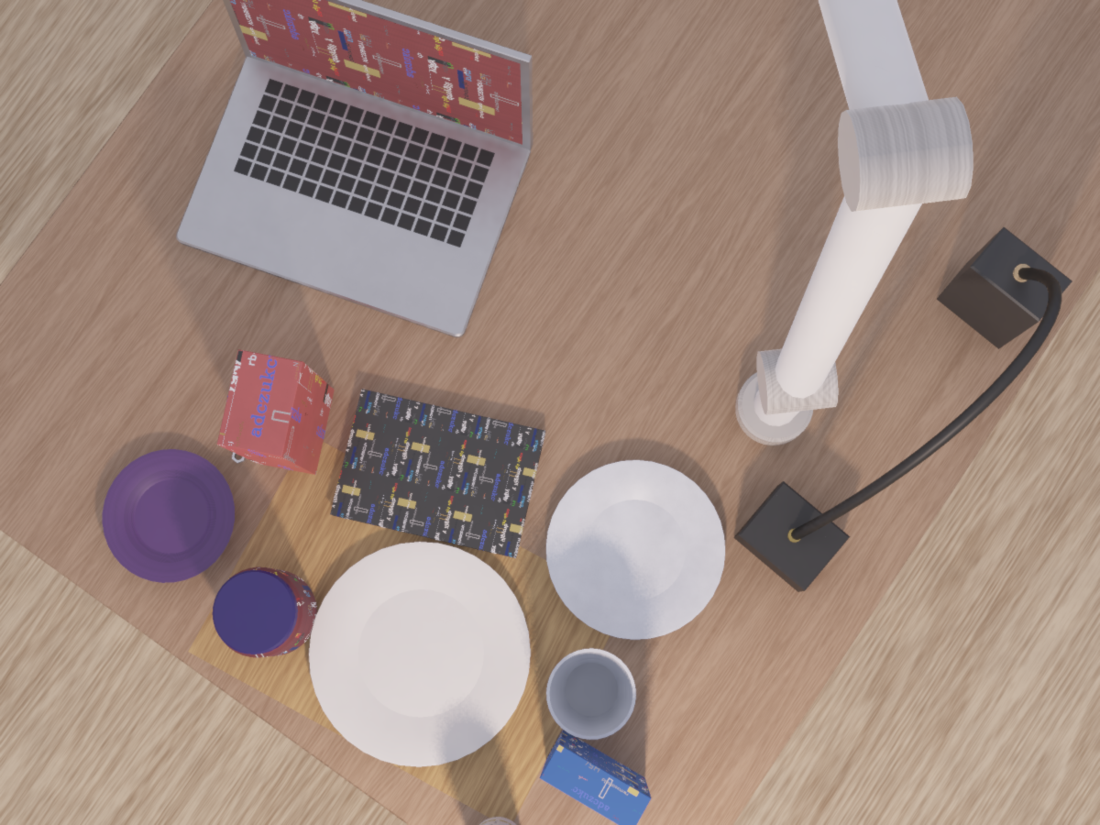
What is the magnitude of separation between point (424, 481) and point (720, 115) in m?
0.512

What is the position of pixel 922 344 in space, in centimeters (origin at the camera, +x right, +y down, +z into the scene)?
(39.6, -7.3, 158.9)

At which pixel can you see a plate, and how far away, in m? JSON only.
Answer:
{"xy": [419, 654], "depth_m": 1.555}

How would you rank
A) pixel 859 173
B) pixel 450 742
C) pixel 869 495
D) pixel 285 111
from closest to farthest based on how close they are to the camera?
1. pixel 859 173
2. pixel 869 495
3. pixel 450 742
4. pixel 285 111

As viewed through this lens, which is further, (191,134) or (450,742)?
(191,134)

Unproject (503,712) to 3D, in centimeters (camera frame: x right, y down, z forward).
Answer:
(-4.7, 30.8, 153.2)

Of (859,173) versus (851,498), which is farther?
(851,498)

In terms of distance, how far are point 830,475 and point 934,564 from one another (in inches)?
28.26

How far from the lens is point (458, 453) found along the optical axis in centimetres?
157.2

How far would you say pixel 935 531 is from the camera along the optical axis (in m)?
2.223

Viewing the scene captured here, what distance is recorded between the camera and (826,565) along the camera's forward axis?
150.5cm

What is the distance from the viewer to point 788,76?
1.635 metres

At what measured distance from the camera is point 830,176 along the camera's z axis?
1.617 metres

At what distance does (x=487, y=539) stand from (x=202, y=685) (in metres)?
0.851

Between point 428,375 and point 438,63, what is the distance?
12.90 inches

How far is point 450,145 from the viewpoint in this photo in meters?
1.622

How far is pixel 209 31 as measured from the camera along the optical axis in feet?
5.454

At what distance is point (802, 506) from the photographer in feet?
4.961
